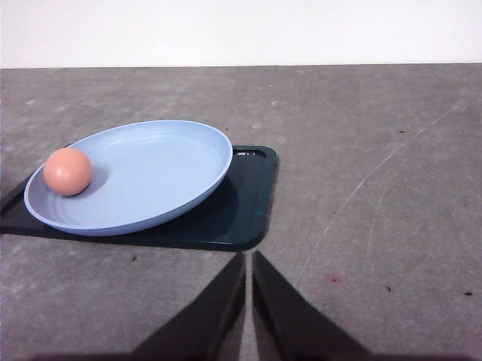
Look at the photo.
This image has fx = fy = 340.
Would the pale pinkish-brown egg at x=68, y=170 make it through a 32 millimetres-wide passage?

no

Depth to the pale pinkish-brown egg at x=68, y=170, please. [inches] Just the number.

12.6

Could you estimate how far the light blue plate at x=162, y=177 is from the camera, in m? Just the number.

0.358

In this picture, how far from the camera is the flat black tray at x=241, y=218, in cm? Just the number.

30.4

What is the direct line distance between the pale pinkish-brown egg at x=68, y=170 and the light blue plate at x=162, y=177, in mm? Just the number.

86

